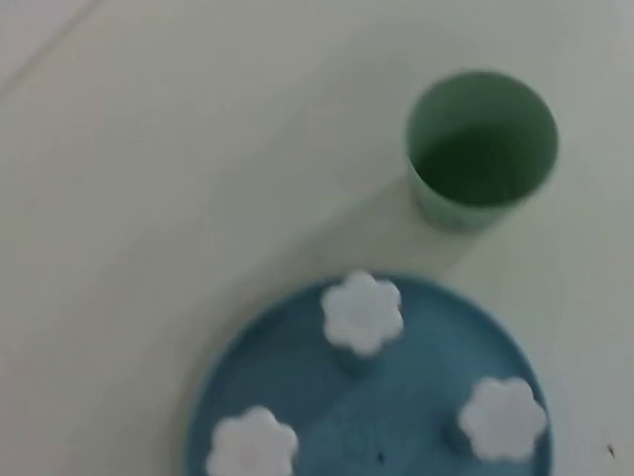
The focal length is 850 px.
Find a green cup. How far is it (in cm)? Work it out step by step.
Location: (482, 140)
Edges: (412, 187), (541, 100)
Size in the image = √((541 - 412)² + (187 - 100)²) = 156 px
Actual size ≈ 8.0 cm
Distance = focal length × actual size / size in the image = 850 × 8.0 / 156 = 43.6 cm
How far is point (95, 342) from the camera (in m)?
0.486
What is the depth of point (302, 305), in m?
0.494
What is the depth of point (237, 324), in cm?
49.3
